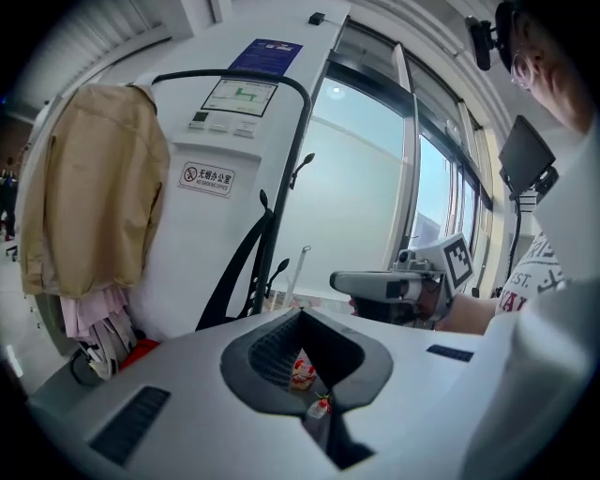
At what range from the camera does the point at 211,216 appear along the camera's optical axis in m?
0.530

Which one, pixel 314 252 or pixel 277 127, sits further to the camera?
pixel 314 252

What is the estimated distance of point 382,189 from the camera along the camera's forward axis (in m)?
1.004

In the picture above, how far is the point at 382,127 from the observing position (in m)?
0.969

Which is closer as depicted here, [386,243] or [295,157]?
[295,157]

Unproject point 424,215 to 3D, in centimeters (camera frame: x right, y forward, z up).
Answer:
(114.3, 106.7, 23.1)

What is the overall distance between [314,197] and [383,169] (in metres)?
0.663

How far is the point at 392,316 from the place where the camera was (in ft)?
0.537

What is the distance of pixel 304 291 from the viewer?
0.989 metres

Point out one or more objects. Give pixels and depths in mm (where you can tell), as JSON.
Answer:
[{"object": "framed sheet", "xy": [240, 97]}, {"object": "small red-bordered sign", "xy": [205, 175], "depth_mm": 508}, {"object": "blue plaque", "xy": [265, 56]}]

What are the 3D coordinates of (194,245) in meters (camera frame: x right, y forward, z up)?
(-0.458, 0.527, -0.023)

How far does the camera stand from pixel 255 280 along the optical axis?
362mm

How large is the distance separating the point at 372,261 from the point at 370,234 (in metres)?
0.210

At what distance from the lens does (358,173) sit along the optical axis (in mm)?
954

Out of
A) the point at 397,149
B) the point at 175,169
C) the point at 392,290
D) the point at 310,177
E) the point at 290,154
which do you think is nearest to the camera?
the point at 392,290

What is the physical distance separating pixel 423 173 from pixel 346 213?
95.0cm

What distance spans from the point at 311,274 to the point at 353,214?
1.718ft

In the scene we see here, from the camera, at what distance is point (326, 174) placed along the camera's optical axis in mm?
911
